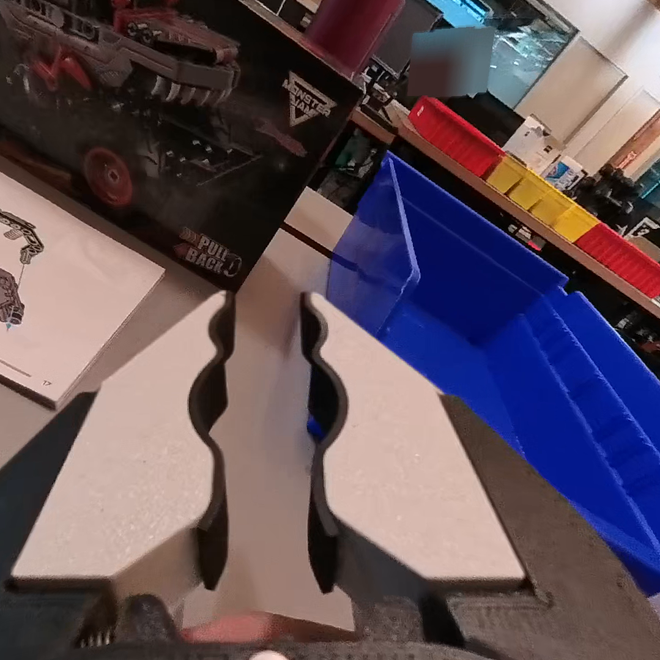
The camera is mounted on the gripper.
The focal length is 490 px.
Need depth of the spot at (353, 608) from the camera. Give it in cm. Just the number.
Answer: 19.2
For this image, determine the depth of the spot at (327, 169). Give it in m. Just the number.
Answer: 1.972
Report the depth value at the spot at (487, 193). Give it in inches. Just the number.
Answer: 65.3
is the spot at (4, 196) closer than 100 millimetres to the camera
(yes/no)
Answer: No
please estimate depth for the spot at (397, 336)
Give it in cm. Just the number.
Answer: 41.9
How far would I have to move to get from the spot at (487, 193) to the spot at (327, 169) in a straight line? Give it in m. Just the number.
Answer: 0.631
